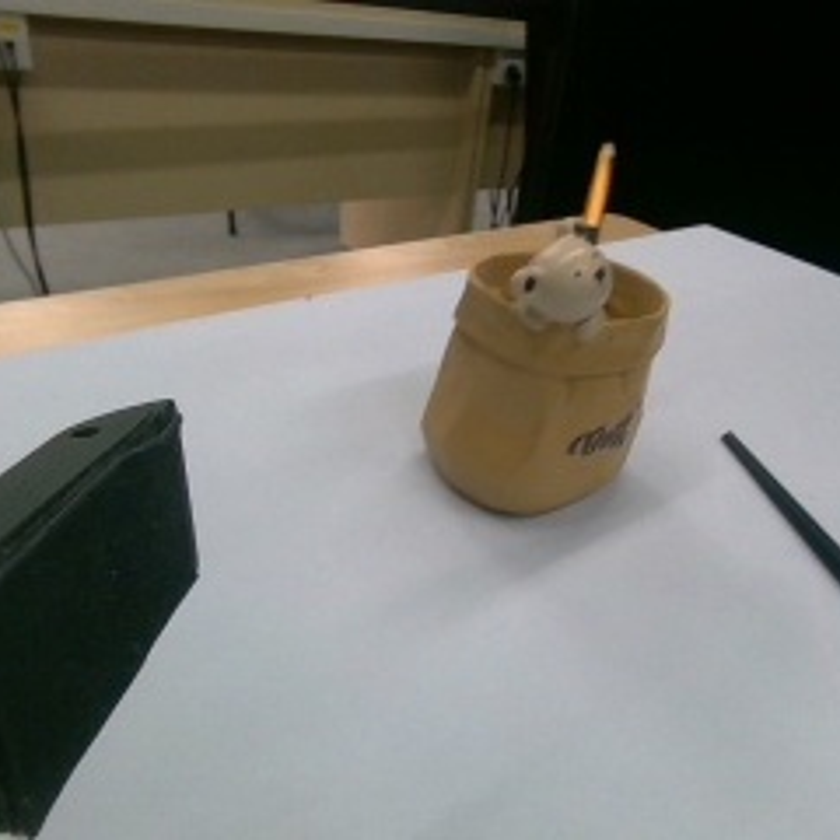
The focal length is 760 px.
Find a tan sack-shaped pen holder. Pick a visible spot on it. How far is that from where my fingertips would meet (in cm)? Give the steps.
Where the fingertips would meet: pixel (554, 433), depth ~ 11.2 cm
Tan sack-shaped pen holder: pixel (530, 425), depth ~ 25.9 cm
Forward = object depth - fingertip depth = 25.9 - 11.2 = 14.7 cm
Right of the fingertips ~ 0.5 cm
Down from the fingertips ~ 0.0 cm
Total distance = sqrt(forward**2 + right**2 + down**2) = sqrt(14.7**2 + 0.5**2 + 0.0**2) = 14.7 cm
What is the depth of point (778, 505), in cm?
30.8
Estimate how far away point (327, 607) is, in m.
0.230
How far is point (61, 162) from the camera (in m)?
1.364
